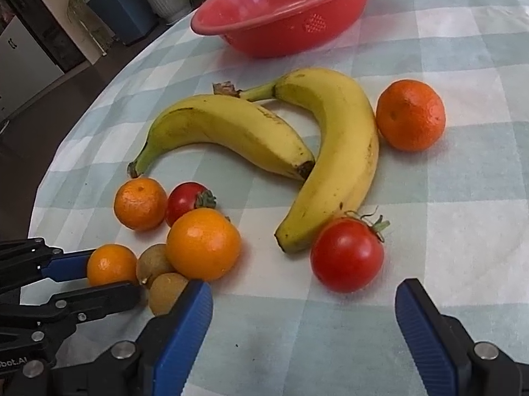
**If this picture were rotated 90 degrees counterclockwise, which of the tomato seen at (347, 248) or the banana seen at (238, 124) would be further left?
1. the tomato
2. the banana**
2

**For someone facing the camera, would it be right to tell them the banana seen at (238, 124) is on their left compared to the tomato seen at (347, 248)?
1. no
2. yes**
1

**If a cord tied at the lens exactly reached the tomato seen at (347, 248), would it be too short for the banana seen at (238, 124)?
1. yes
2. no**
1

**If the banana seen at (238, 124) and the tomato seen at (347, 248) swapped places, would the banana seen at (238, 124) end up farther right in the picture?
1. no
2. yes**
2

